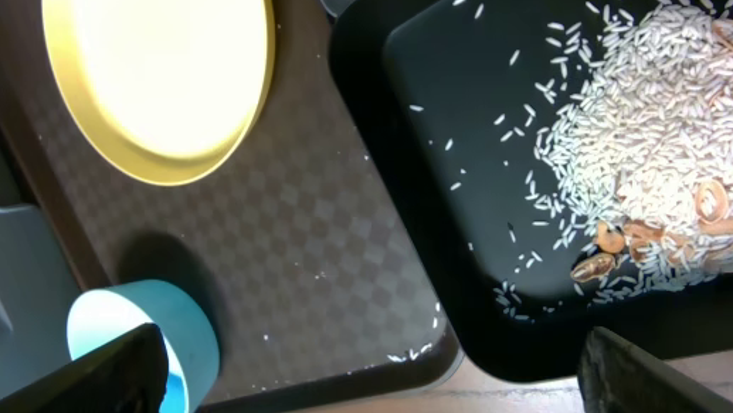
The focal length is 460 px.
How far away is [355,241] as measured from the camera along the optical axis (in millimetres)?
273

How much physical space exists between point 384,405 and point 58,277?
30.7cm

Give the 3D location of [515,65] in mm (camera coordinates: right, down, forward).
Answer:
(69, -65, 212)

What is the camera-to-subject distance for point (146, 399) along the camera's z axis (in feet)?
0.320

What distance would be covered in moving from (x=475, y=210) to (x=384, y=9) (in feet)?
0.356

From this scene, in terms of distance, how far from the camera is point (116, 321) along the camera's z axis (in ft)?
1.086

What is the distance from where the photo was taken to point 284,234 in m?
0.294

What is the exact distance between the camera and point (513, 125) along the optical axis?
0.719ft

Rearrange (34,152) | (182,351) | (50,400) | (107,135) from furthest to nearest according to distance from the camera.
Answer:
(34,152)
(107,135)
(182,351)
(50,400)

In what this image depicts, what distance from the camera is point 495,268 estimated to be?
0.243 m

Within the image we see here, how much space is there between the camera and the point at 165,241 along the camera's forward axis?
1.126ft

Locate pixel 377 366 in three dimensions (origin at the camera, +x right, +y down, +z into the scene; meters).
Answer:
(0.007, 0.101, 0.291)

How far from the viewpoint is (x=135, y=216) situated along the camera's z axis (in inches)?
13.78

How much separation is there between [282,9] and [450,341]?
0.209 m

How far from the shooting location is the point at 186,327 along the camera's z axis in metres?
0.311

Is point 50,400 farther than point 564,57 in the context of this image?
No

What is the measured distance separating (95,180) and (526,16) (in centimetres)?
33.0

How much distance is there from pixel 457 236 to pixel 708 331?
4.46 inches

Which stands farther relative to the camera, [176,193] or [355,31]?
[176,193]

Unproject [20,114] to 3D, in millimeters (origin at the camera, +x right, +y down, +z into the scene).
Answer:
(-287, -77, 377)

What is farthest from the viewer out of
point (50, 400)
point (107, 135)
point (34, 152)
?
point (34, 152)
